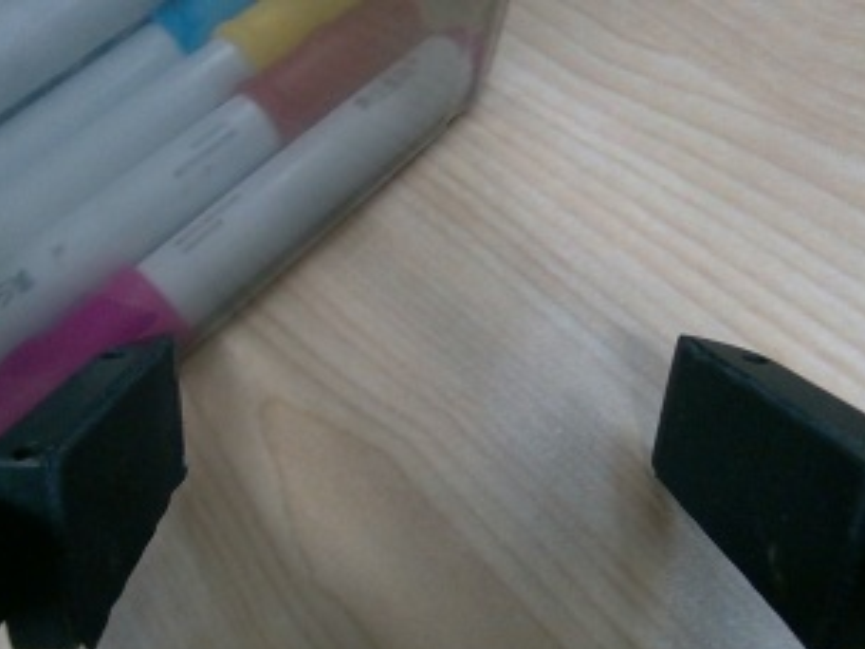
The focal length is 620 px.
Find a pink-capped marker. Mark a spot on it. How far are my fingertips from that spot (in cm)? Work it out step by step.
Where the fingertips would meet: at (406, 377), depth ≈ 11.2 cm
Pink-capped marker: at (163, 297), depth ≈ 10.8 cm
Forward = object depth - fingertip depth = 10.8 - 11.2 = -0.4 cm
Right of the fingertips ≈ -4.3 cm
Down from the fingertips ≈ -1.4 cm
Straight-line distance = sqrt(forward^2 + right^2 + down^2) = sqrt((-0.4)^2 + (-4.3)^2 + (-1.4)^2) = 4.5 cm
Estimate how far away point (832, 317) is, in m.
0.116
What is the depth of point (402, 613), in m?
0.097
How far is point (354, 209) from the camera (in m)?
0.133
